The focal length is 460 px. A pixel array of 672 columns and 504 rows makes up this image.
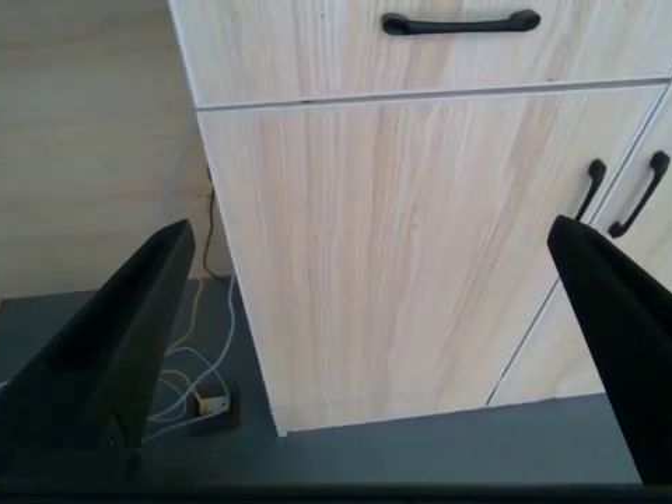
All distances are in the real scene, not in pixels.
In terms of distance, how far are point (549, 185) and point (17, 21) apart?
2.889 ft

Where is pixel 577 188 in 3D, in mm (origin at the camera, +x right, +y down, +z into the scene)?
(293, -77, 556)

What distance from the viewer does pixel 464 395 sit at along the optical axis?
1.074m

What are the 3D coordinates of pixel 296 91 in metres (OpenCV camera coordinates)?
(-0.033, -0.136, 0.391)

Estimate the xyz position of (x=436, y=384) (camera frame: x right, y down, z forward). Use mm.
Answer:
(216, 286, 994)

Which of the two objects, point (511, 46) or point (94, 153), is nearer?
point (511, 46)

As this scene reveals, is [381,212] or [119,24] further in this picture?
[119,24]

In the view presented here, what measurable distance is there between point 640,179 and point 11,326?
1.385m

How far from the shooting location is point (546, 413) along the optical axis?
1.068 meters

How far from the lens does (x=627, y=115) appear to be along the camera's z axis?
47.8 centimetres

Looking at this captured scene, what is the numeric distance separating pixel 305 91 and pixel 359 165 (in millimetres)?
104

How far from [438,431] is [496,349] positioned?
279 mm

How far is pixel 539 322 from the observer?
2.731 ft

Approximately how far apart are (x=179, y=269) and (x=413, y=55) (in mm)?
332

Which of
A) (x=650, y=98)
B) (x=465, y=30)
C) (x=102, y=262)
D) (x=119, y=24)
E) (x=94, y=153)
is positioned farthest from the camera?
(x=102, y=262)

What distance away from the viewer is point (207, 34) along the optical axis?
34.3cm

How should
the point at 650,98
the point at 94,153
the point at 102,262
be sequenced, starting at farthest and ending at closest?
the point at 102,262
the point at 94,153
the point at 650,98

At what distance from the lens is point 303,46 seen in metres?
0.362

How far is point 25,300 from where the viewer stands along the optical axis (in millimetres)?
1241

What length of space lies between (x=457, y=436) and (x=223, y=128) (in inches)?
35.69

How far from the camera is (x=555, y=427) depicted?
105.2cm

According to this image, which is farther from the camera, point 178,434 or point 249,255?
point 178,434

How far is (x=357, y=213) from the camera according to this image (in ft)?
1.730
